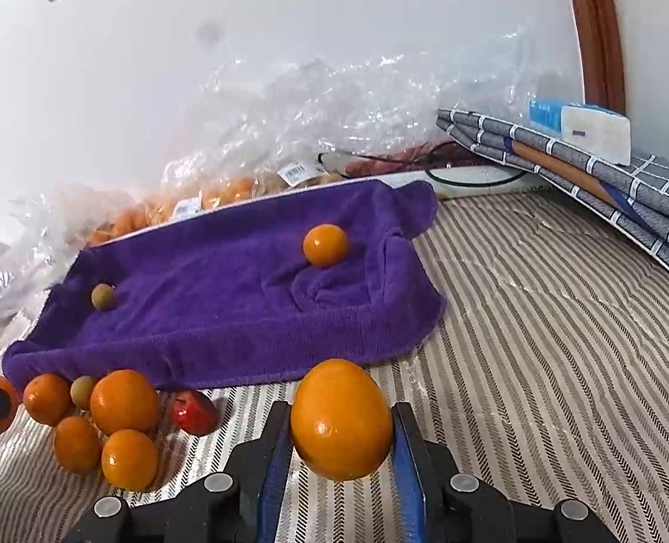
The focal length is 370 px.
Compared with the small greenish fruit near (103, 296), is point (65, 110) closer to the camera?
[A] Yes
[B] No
B
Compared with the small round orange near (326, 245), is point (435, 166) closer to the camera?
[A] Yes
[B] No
B
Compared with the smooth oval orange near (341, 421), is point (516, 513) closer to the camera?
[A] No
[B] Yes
B
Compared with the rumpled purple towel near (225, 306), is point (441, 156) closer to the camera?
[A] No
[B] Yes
A
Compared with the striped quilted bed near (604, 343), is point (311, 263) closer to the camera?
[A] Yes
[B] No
B
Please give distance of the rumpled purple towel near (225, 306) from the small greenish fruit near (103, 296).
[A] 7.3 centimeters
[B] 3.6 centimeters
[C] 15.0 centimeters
C
